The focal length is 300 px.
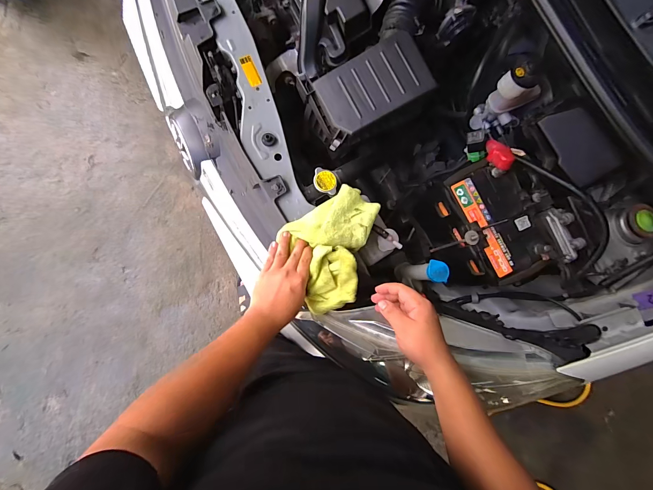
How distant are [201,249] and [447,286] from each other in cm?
102.5

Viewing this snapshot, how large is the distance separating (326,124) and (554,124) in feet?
1.50

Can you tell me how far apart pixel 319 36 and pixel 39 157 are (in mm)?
1403

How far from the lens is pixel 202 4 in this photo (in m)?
0.61

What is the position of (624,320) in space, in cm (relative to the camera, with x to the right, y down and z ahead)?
(46.6, 11.8, 47.6)

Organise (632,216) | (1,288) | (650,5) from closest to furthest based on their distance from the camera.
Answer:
1. (650,5)
2. (632,216)
3. (1,288)

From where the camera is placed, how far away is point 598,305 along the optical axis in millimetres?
562

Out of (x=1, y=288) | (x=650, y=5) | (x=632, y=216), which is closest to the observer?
(x=650, y=5)

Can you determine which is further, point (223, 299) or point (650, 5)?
point (223, 299)

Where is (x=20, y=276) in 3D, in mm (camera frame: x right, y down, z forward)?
(-1256, 129, 1246)

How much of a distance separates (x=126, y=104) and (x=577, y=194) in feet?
5.43

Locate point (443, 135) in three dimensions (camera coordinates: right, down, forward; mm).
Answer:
(329, -308, 855)

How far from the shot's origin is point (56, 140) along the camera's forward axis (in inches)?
51.96

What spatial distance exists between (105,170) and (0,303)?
66.2cm

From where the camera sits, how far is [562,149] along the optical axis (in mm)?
609

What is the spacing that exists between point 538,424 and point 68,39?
281.2cm

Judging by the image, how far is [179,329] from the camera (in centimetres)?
129.2

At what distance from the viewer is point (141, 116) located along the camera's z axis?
4.443ft

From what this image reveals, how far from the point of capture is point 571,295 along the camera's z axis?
0.61 m

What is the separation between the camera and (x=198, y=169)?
631mm

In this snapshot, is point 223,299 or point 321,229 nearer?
point 321,229

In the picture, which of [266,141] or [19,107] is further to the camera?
[19,107]

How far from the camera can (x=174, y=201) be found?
1318 millimetres
